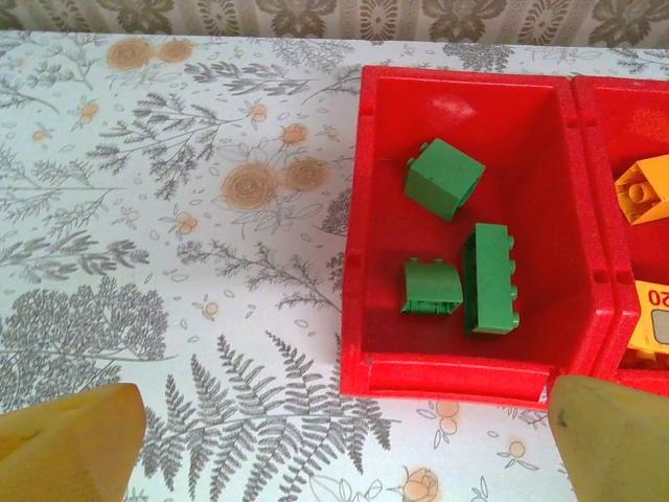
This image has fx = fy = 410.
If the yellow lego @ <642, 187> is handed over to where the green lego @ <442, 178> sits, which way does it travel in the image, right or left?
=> left
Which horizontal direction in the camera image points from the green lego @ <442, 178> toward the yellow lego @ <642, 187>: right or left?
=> right
